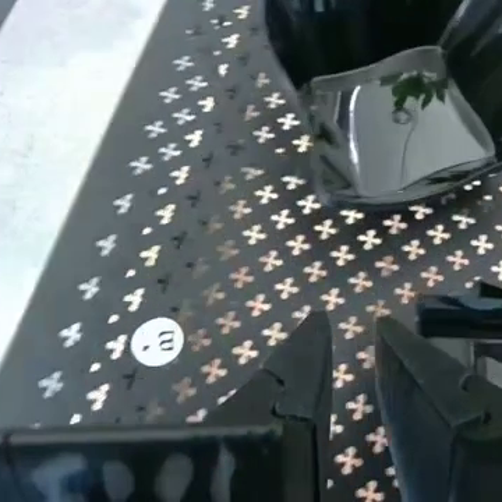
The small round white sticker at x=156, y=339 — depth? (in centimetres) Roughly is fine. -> 15 cm
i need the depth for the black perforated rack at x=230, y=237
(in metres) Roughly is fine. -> 0.16 m
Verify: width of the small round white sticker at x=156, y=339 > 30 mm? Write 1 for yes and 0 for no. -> 0
